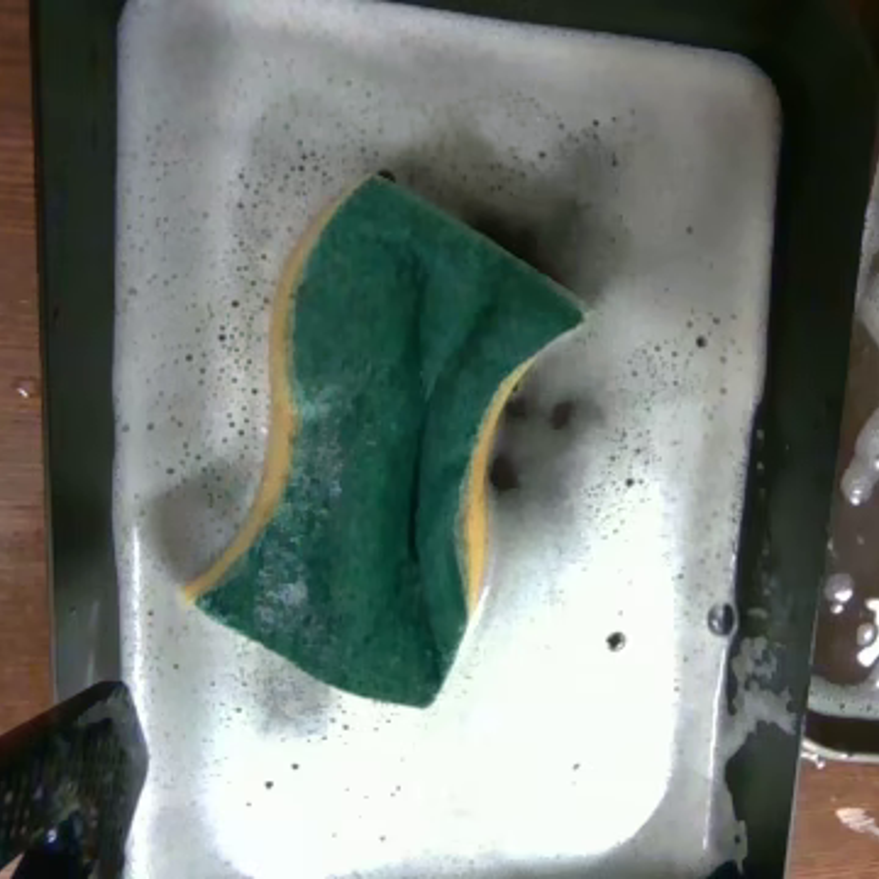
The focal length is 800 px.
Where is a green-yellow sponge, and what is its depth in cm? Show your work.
Location: (416, 316)
Edge pixels: (298, 662), (458, 224)
Size in the image = sqrt((458 - 298)**2 + (662 - 224)**2) = 466 px
Physical size ~ 11.1 cm
Distance = focal length * physical size / size in the image = 800 * 11.1 / 466 = 19.1 cm
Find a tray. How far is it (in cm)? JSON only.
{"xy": [594, 760], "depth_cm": 24.0}
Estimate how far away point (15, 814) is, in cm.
7.3
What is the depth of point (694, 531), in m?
0.236
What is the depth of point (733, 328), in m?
0.230
